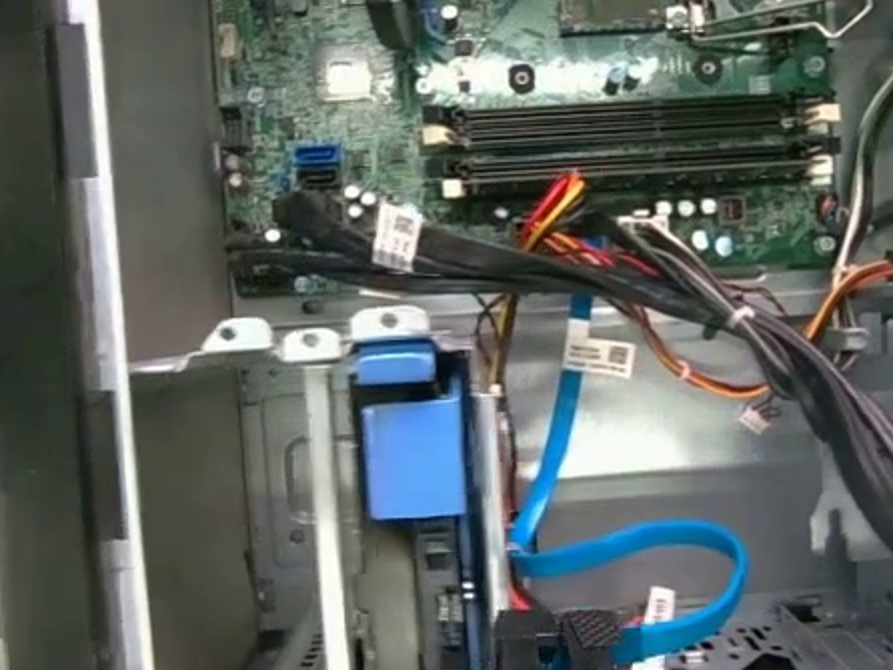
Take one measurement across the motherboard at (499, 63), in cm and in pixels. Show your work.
Actual size ≈ 24.3 cm
Opposite edges: (217, 63), (829, 63)
Size in pixels = 829 - 217 = 612 px
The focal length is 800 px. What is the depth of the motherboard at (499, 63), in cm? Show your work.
Depth = focal length * actual size / size in pixels = 800 * 24.3 / 612 = 31.8 cm
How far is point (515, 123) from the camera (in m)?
0.309
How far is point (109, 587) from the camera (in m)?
0.166
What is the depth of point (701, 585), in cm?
34.1
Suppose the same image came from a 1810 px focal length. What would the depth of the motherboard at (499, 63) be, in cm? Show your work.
Depth = focal length * actual size / size in pixels = 1810 * 24.3 / 612 = 71.9 cm
